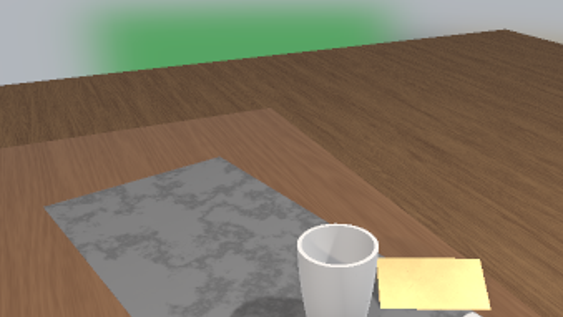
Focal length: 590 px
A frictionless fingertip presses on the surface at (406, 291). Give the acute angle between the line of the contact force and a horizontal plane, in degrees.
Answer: 67
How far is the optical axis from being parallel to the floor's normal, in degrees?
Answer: 66
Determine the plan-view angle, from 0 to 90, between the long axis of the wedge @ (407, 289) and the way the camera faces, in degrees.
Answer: 86
